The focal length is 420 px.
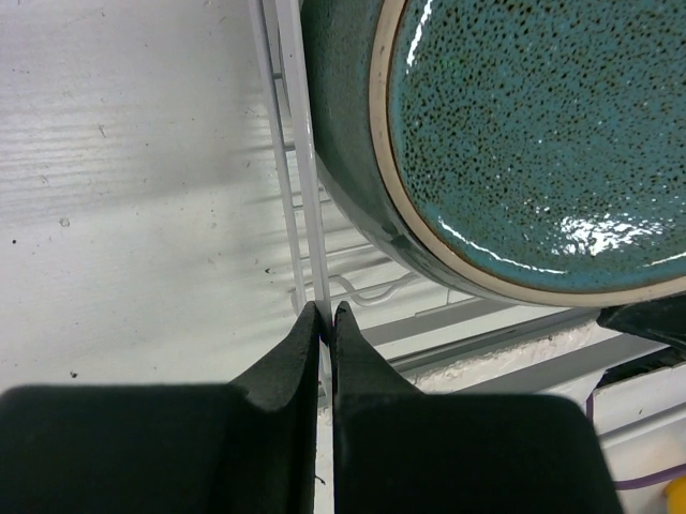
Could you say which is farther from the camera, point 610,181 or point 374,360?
point 610,181

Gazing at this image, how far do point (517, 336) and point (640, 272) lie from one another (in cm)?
22.6

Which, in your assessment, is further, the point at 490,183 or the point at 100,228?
the point at 100,228

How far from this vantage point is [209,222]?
0.21 metres

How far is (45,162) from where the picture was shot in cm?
17.4

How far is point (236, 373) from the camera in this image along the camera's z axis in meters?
0.09

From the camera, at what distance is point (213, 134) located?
18.9cm

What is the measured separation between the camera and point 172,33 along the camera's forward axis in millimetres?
165

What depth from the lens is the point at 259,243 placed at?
226mm

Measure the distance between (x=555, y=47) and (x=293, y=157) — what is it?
12.8 cm

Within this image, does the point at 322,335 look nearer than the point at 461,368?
Yes

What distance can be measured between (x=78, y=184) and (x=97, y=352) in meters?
0.10

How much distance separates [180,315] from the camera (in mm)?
233

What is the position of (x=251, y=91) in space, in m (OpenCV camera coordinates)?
(-0.044, -0.075, 0.185)

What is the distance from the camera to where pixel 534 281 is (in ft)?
0.43

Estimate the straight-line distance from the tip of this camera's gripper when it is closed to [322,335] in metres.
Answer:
0.01

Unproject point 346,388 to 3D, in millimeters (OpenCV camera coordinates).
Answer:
(-1, 24, 77)

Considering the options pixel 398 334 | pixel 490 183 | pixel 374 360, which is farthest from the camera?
pixel 398 334

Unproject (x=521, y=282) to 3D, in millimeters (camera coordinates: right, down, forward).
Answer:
(54, 7, 130)

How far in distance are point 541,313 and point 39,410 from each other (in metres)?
0.36

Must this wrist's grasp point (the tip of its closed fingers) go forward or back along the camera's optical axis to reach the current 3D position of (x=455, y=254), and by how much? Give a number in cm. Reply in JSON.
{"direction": "back", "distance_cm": 2.5}

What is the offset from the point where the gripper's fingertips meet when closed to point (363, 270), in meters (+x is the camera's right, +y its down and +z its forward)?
(0.017, -0.018, 0.108)

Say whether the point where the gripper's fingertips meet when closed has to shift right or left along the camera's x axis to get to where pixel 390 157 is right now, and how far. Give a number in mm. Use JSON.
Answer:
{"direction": "right", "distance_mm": 19}

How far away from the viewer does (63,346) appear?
8.65 inches

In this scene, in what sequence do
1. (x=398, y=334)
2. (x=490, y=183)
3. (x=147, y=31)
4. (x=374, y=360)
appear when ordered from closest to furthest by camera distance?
(x=374, y=360) < (x=490, y=183) < (x=147, y=31) < (x=398, y=334)

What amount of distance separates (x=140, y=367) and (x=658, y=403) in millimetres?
594
